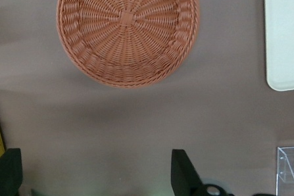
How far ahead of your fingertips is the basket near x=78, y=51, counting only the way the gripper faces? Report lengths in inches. roughly 16.3 inches
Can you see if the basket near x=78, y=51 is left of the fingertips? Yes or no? yes
